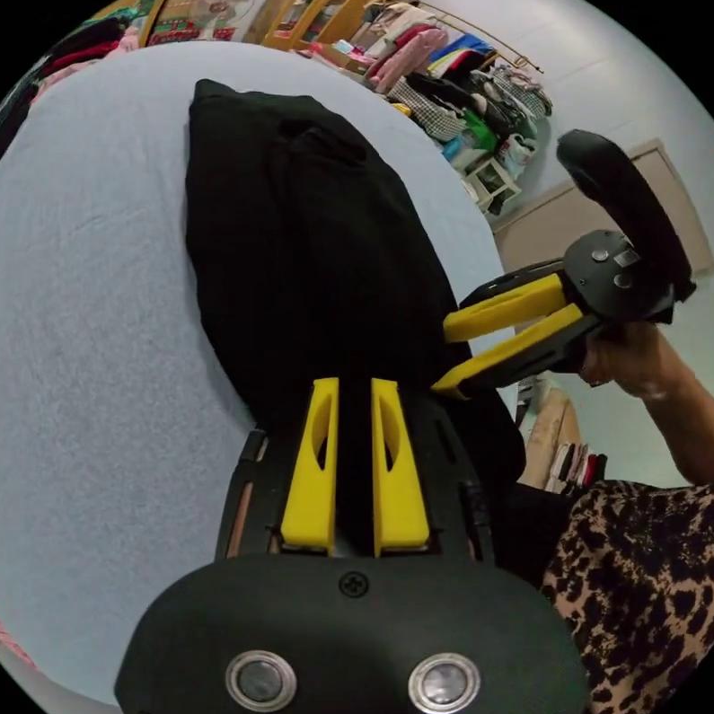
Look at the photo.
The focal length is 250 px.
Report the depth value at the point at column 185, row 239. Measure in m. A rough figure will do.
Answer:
0.14
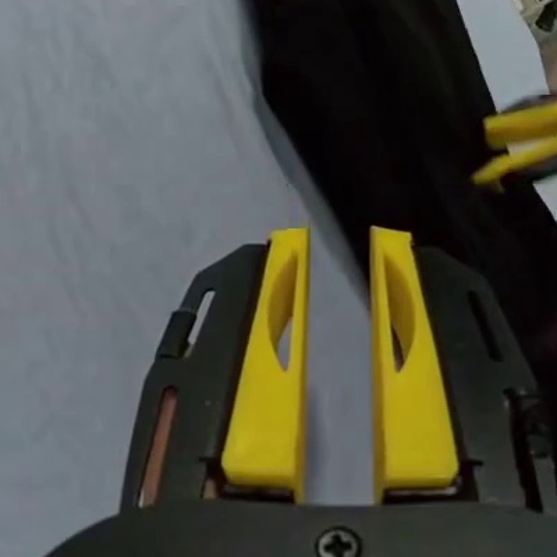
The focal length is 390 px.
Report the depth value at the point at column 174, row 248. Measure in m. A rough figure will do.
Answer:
0.20
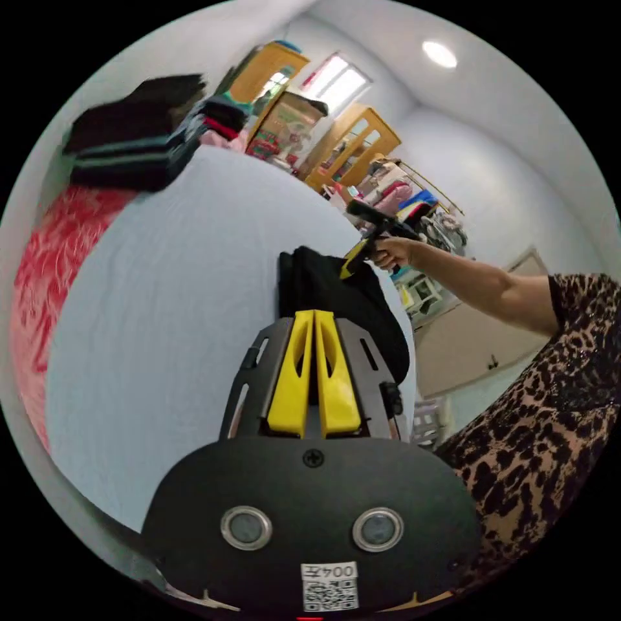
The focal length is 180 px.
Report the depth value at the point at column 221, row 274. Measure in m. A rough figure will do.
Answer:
0.25
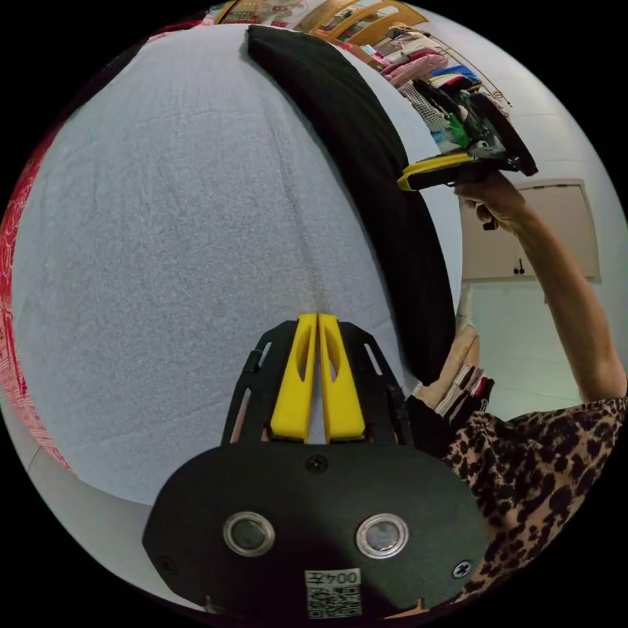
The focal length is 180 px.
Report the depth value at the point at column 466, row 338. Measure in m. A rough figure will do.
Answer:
1.13
